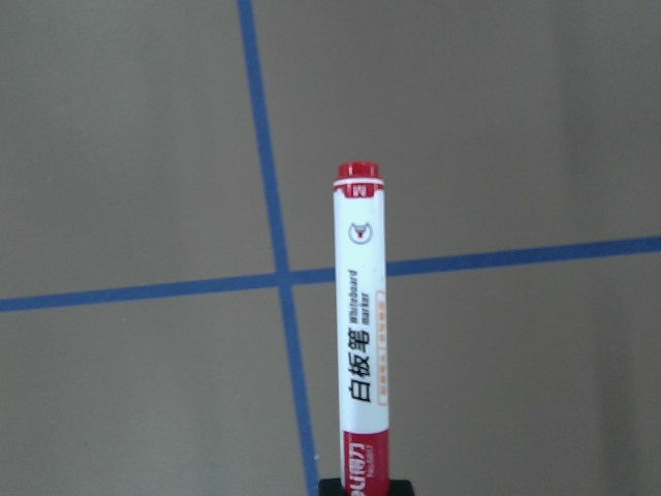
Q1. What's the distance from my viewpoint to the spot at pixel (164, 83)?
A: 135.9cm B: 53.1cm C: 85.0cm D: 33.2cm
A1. D

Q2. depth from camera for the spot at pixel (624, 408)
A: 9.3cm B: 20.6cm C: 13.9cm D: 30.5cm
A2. D

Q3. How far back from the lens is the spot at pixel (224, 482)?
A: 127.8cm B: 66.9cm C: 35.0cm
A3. C

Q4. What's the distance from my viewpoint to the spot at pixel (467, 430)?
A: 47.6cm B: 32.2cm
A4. B

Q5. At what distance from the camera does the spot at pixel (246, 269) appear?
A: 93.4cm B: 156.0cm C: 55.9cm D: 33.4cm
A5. D

